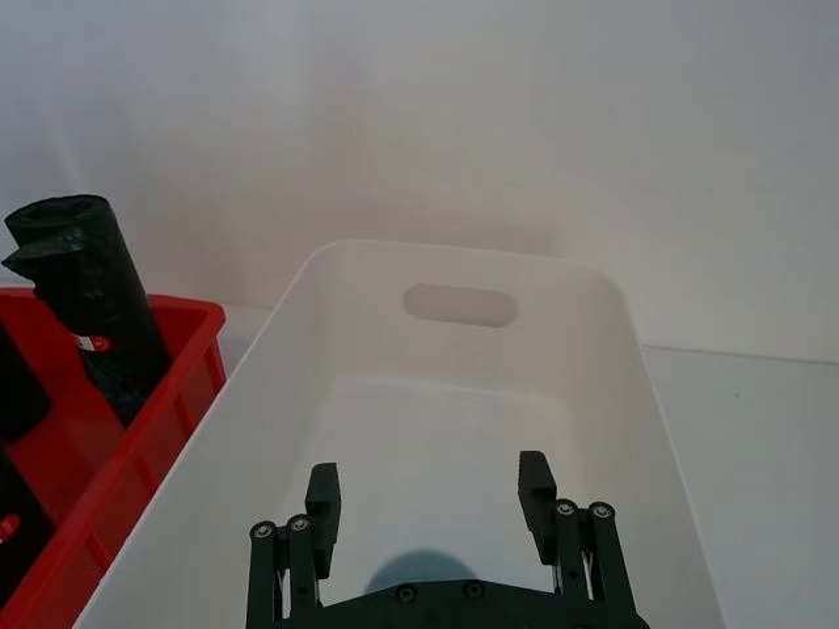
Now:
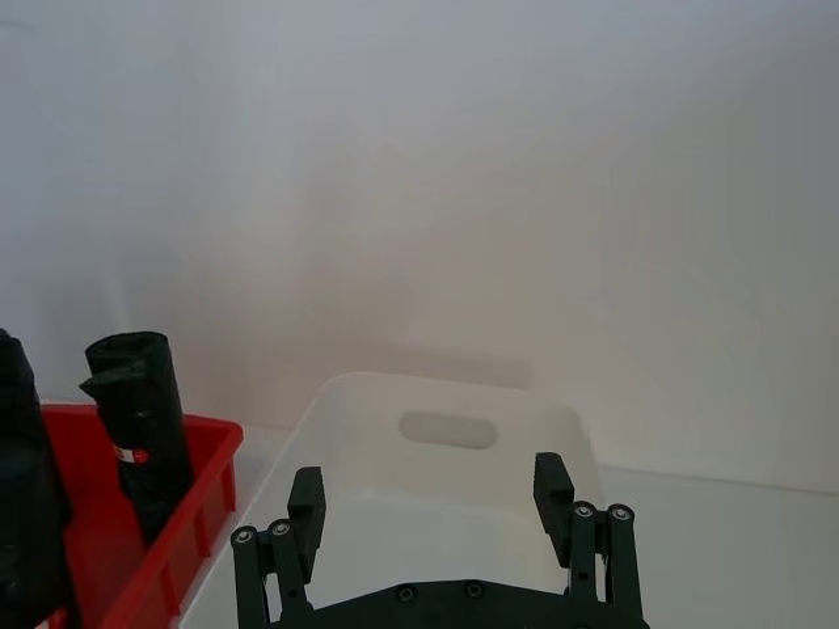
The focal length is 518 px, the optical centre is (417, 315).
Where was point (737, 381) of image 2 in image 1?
[808, 244]
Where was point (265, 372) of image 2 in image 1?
[252, 245]
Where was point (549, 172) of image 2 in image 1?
out of view
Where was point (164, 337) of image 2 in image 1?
[105, 201]
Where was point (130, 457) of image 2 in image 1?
[89, 345]
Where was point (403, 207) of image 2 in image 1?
[399, 25]
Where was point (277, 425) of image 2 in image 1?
[272, 303]
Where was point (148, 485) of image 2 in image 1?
[117, 374]
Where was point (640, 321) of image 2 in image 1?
[697, 171]
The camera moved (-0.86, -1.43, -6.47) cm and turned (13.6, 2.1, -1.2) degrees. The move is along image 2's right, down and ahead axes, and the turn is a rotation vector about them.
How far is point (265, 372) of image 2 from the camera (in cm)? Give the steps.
Same point in image 1: (252, 245)
Lens distortion: small
Without the rotation = (252, 245) rotated by (-13.6, -2.1, 1.2) degrees = (232, 365)
Parallax in x = 232 - 265 = -33 px
Pixels from centre = 232 - 417 = -185 px
Depth = (focal length * move right - pixels from centre * move ahead) / parallax = (518 * (-0.86) - (-185) * (-6.47)) / (-33) = (-445.48 - 1196.95) / (-33) = -1642.43 / (-33) = 49.8 cm
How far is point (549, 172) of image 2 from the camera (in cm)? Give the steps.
Same point in image 1: out of view, so can't triangulate
Estimated depth ≈ 38.9 cm
